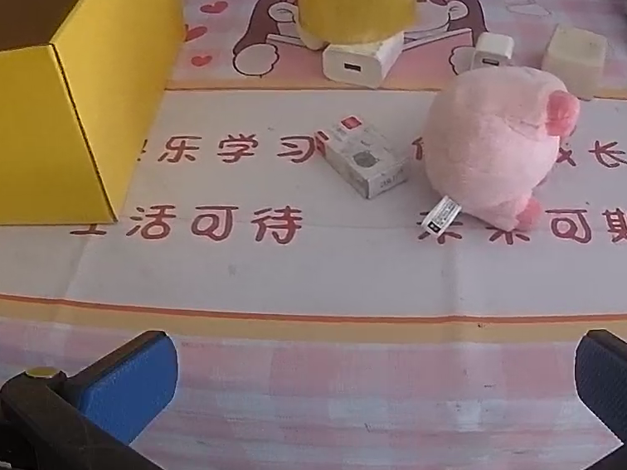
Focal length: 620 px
Drag the pink soft toy horizontally toward the nearest side edge of the frame. Which of its sides is at the front, right or left? Format: JSON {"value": "right"}
Suppose the image were accidentally flipped top-to-bottom. On which side of centre would the pink soft toy then be, right or left? Format: JSON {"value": "right"}
